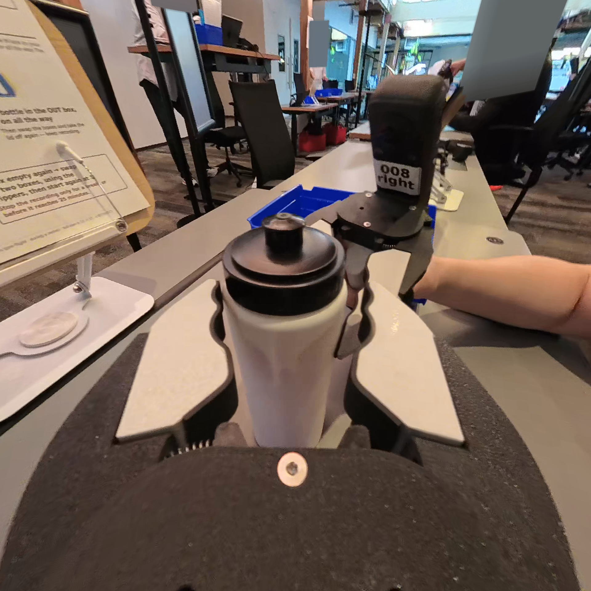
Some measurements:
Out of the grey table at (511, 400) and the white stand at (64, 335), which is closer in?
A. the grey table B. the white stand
A. the grey table

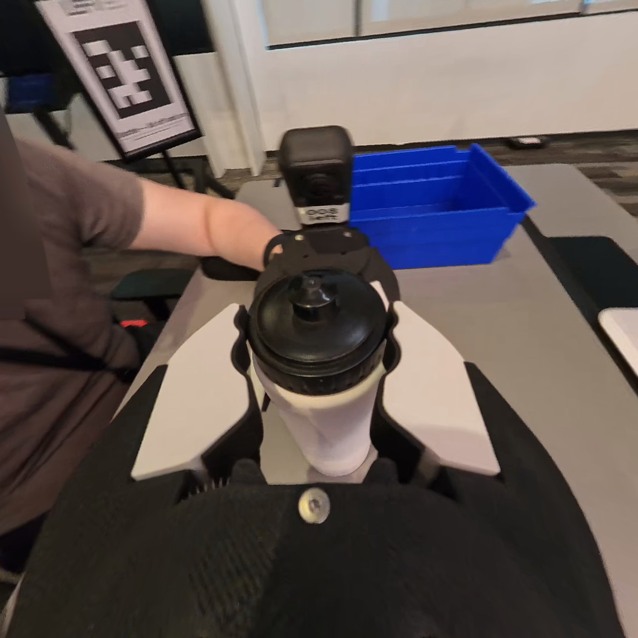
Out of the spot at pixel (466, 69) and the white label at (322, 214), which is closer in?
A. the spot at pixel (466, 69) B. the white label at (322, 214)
B. the white label at (322, 214)

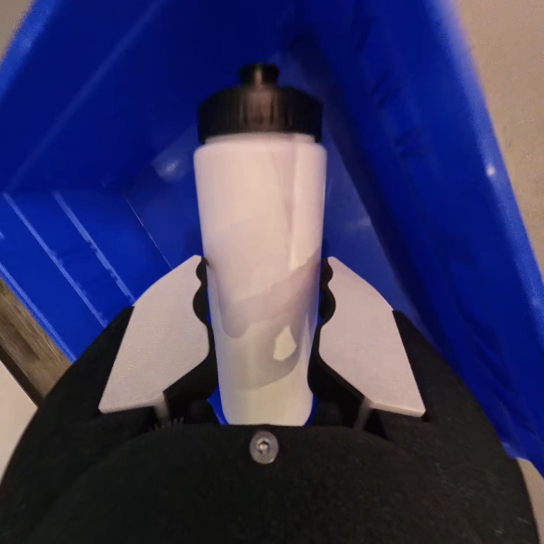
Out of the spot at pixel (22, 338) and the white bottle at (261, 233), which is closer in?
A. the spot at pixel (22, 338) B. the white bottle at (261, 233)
B. the white bottle at (261, 233)

